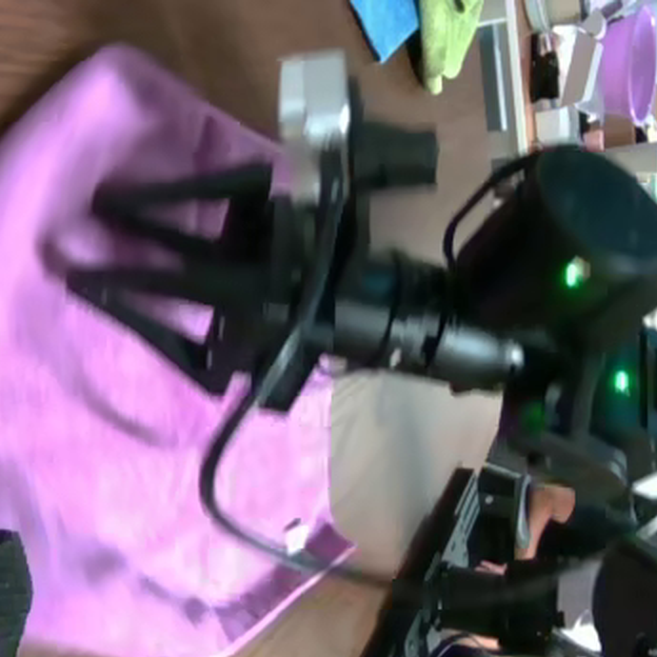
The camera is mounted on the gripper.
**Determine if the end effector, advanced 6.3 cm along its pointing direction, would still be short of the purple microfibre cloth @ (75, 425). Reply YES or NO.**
YES

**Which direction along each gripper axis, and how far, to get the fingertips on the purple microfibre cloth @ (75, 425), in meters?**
left: 0.101, down: 0.079, forward: 0.157

